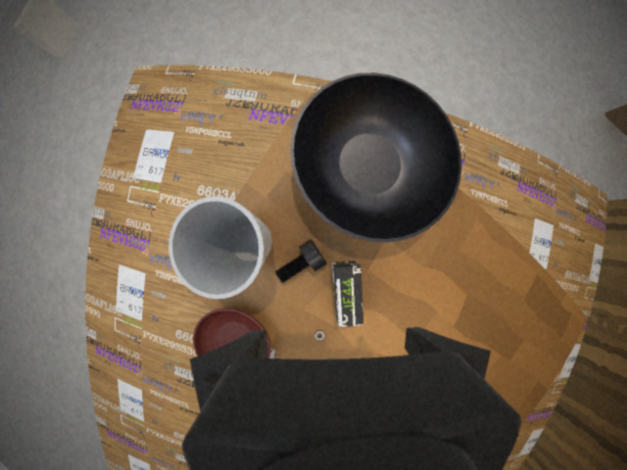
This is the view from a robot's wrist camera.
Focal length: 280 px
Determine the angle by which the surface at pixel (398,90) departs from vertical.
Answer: 24°
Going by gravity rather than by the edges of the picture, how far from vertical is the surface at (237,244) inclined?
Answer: 90°
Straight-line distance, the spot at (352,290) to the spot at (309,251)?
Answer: 54 millimetres
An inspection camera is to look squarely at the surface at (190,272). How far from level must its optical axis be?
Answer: 5°
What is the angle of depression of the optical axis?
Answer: 89°
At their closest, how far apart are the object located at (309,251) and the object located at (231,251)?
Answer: 15 millimetres
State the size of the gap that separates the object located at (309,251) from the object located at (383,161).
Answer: 30 millimetres
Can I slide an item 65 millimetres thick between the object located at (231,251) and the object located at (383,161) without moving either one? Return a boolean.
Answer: false
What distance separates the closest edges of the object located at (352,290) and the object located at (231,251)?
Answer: 61 millimetres
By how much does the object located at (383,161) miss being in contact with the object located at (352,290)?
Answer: 26 millimetres
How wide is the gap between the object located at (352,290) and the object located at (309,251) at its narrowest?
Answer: 6 millimetres
